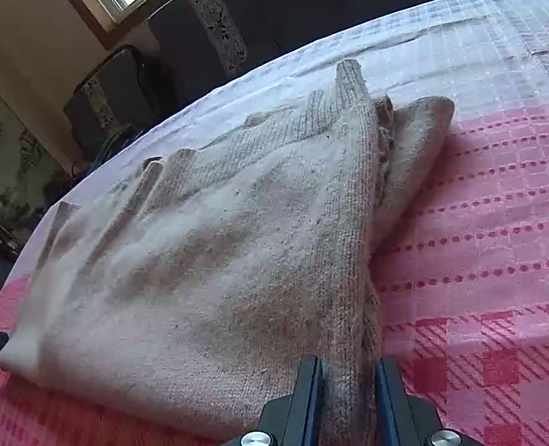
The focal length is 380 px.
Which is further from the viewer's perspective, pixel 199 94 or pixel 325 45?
pixel 199 94

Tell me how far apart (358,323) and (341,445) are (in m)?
0.04

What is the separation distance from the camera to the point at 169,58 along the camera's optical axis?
4.445 feet

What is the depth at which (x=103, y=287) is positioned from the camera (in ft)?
0.80

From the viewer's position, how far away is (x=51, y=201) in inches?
74.85

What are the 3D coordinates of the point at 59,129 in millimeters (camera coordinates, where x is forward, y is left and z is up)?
(1908, 1257, 564)

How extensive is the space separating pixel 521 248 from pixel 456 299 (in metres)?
0.03

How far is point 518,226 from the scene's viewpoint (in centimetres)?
13.2

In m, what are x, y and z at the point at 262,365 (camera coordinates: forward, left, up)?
(0.139, 0.006, -0.054)

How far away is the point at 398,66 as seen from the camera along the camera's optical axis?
0.957 feet

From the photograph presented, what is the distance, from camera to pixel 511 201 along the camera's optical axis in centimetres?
14.2

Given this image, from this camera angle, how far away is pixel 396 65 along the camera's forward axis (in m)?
0.29

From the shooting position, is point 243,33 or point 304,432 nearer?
point 304,432

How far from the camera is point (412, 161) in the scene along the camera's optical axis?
0.17 m

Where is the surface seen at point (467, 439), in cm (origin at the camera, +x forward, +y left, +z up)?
(6.7, -4.2, -4.8)

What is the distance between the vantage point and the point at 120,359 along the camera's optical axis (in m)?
0.18

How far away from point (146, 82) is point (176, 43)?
241mm

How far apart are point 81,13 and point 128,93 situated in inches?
20.78

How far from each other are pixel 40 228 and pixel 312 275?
823mm

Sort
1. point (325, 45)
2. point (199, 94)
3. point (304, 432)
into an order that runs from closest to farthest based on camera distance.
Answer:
point (304, 432) < point (325, 45) < point (199, 94)

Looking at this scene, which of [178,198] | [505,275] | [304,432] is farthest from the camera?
[178,198]

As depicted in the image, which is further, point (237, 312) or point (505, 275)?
point (237, 312)

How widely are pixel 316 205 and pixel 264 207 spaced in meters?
0.03
